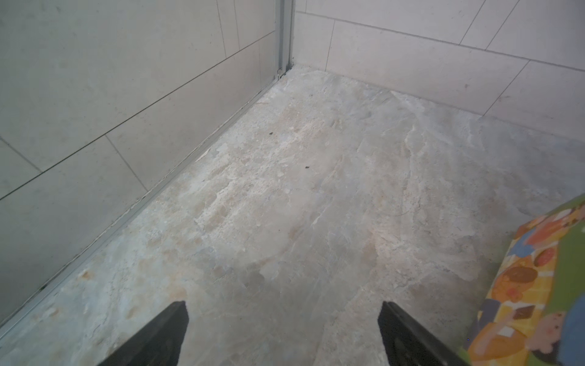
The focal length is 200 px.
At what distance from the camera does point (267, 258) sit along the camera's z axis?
18.9 cm

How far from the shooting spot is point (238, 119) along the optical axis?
30.9 centimetres

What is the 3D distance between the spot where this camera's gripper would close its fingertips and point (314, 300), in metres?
0.087

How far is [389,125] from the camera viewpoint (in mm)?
316

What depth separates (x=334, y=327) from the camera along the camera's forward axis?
159 millimetres

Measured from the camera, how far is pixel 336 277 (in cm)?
18.2

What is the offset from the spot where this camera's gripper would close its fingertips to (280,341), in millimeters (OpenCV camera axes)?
(-1, 52, 59)

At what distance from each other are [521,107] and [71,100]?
0.614 m

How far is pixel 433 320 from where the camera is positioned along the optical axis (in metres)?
0.165

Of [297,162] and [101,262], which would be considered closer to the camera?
[101,262]

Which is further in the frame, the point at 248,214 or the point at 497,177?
the point at 497,177

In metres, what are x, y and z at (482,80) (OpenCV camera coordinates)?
(0.336, -0.180, 0.344)

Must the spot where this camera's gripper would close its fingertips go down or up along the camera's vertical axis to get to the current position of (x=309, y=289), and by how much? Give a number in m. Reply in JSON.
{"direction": "down", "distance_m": 0.026}

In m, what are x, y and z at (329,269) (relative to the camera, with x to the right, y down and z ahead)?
(0.042, 0.064, 0.186)

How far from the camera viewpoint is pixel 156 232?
0.199 m

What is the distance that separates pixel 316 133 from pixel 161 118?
20.9 centimetres

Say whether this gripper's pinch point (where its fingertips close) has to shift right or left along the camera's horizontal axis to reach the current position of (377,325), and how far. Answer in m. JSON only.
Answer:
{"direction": "right", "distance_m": 0.075}

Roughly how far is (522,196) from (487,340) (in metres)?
0.217

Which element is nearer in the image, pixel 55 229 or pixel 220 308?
pixel 220 308

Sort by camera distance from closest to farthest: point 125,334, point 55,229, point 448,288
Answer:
point 125,334, point 448,288, point 55,229

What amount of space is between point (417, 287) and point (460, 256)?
2.37 inches

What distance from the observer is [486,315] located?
0.459 feet

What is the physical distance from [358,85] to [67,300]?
1.546 feet

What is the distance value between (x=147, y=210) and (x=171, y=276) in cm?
7.7

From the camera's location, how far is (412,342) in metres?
0.075

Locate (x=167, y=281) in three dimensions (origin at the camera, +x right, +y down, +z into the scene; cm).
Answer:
(-9.9, 6.9, 17.4)

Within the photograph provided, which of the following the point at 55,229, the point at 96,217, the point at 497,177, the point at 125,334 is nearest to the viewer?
the point at 125,334
